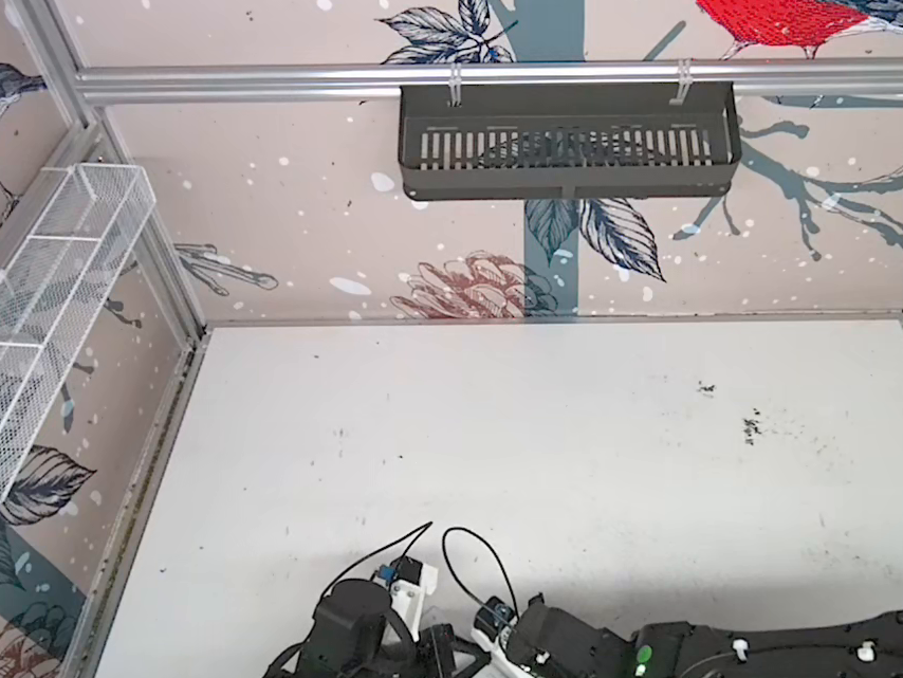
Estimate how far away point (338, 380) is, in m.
1.192
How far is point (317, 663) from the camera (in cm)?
68.2
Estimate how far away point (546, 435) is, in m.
1.108
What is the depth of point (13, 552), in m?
0.870
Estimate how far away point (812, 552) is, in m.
0.975
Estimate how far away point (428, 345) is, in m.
1.239
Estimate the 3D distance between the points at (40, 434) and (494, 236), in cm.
67.0
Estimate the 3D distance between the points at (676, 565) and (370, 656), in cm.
43.0
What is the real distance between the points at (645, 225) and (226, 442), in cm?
70.4
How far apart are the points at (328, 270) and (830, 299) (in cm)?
82.1
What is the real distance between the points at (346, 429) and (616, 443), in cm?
39.1
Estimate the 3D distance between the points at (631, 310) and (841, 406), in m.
0.359
